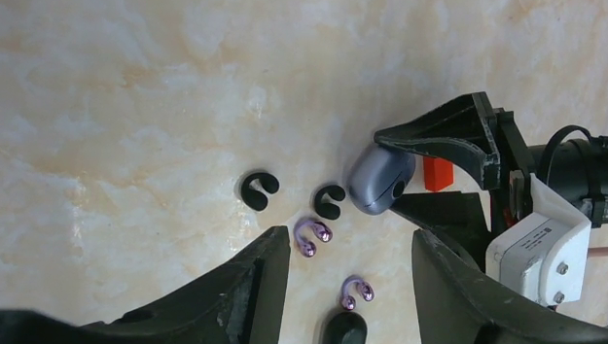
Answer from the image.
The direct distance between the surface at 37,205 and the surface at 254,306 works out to 18.8 cm.
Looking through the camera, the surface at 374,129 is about 33.7 cm away.
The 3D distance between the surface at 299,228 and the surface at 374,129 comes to 9.9 cm.
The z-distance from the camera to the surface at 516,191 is 22.8 cm.
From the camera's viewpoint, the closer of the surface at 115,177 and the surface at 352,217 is the surface at 115,177.
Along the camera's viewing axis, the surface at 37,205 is 23.4 cm out.
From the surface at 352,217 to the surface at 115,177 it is 18.0 cm.
